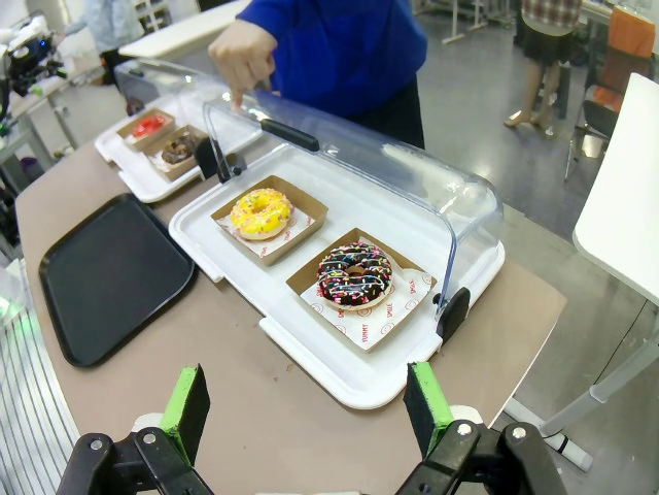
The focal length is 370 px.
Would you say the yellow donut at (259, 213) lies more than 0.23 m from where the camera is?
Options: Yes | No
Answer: Yes
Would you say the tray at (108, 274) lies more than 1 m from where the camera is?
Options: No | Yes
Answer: No
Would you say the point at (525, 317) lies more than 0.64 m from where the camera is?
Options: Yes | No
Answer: No
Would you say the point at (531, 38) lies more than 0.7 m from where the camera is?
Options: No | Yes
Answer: Yes
